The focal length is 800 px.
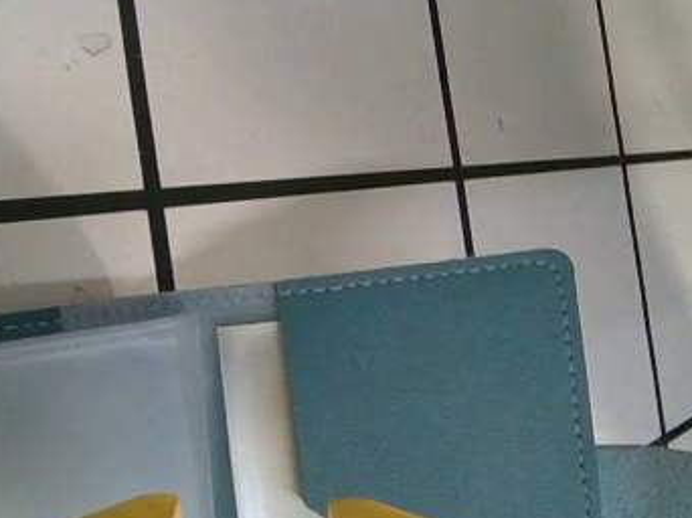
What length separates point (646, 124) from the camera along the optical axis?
312 mm

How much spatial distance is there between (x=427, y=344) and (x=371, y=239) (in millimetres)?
46

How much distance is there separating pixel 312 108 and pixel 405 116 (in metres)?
0.034

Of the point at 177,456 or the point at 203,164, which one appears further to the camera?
the point at 203,164

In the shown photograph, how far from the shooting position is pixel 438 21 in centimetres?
22.3

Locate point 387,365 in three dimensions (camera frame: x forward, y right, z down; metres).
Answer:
(0.154, 0.007, 0.020)

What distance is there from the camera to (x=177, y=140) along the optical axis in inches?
6.11

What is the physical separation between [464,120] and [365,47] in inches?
1.65

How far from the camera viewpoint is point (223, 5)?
16.7 centimetres

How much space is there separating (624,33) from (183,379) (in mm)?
235

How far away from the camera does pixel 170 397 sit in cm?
13.9

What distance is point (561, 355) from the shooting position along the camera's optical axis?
164mm

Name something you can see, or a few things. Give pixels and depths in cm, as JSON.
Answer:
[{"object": "white credit card", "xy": [255, 423], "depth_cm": 14.9}]

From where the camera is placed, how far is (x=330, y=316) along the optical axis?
15.5cm

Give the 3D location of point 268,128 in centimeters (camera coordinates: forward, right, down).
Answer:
(17.3, -1.7, -2.8)

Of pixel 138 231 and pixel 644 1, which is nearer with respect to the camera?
pixel 138 231

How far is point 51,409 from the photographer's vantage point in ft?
0.406

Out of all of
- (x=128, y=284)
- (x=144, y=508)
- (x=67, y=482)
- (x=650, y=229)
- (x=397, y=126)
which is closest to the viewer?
(x=144, y=508)
